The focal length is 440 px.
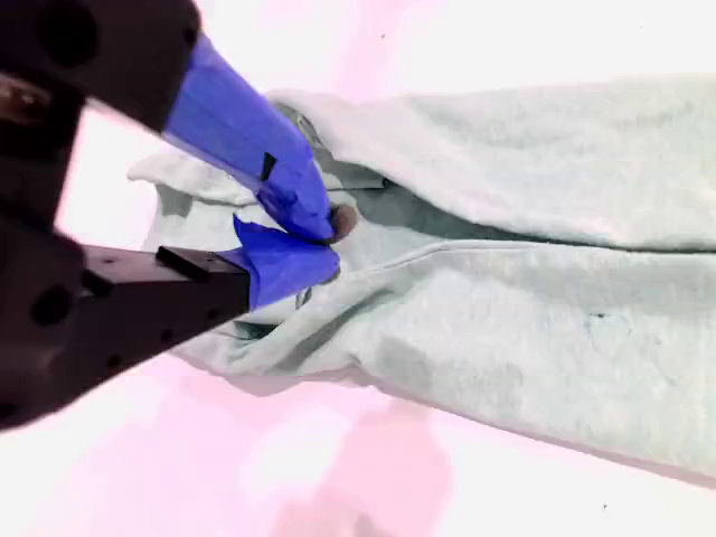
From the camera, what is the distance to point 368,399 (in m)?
0.17

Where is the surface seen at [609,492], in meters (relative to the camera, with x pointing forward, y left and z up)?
(0.121, -0.068, -0.060)

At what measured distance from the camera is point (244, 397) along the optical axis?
0.20 m

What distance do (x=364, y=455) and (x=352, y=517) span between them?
0.84 inches

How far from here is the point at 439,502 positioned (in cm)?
14.4

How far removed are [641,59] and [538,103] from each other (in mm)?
41

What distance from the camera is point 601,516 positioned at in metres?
0.12

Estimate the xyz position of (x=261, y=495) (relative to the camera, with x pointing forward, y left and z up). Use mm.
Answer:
(183, 42, -92)

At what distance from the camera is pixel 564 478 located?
5.03 inches

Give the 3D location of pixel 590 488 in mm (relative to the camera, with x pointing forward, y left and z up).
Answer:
(123, -65, -61)

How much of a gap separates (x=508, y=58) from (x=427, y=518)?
0.614 ft

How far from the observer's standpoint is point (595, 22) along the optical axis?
17.5 centimetres

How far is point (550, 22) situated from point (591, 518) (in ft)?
0.62

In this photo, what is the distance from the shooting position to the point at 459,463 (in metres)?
0.15

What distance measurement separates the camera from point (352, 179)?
17.9 centimetres

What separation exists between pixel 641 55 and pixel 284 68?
0.689 feet

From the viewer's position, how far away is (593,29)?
17.4cm

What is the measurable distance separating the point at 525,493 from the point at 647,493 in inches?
1.26
